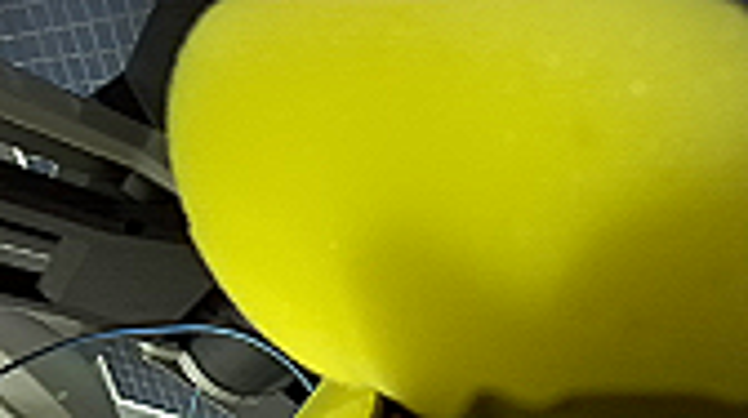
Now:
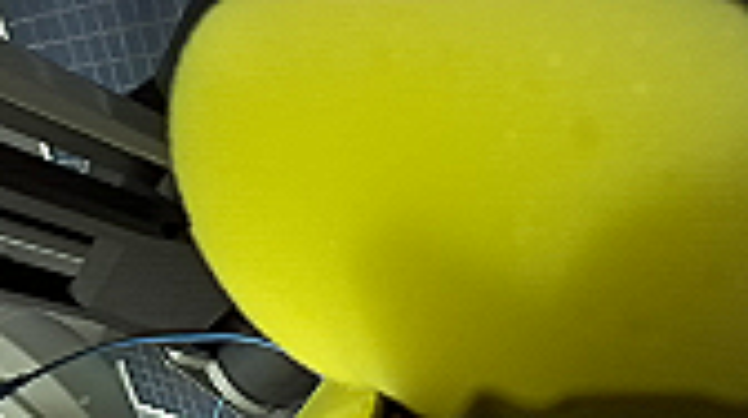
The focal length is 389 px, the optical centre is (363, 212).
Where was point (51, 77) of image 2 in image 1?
[21, 85]
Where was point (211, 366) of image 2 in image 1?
[184, 358]
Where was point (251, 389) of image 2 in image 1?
[224, 379]
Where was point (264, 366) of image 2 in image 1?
[236, 356]
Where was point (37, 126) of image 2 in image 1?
[9, 131]
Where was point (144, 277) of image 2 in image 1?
[117, 274]
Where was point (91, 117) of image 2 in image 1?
[61, 123]
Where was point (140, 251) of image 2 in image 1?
[112, 249]
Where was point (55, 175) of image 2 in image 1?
[23, 178]
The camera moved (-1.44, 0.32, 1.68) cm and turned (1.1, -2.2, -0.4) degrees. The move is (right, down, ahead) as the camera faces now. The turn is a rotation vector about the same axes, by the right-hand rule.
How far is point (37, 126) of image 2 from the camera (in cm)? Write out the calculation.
Match in image 1: (9, 131)
Lens distortion: small
Corrected for the turn = (9, 131) rotated by (-1.1, 2.2, 0.4) degrees = (37, 139)
Parallax in y = 139 − 126 = 13 px
Pixels from centre = 139 − 212 = -73 px
Depth = (focal length × move down − pixels from centre × move ahead) ÷ parallax = (389 × 0.32 − (-73) × 1.68) ÷ 13 = (124.48 − (-122.64)) ÷ 13 = 247.12 ÷ 13 = 19.0 cm
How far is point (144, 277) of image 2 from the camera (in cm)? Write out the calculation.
Match in image 1: (117, 274)
Lens distortion: small
Corrected for the turn = (117, 274) rotated by (-1.1, 2.2, 0.4) degrees = (136, 279)
Parallax in x = 136 − 144 = -8 px, too small to triangulate
Estimated depth ≈ 22.8 cm
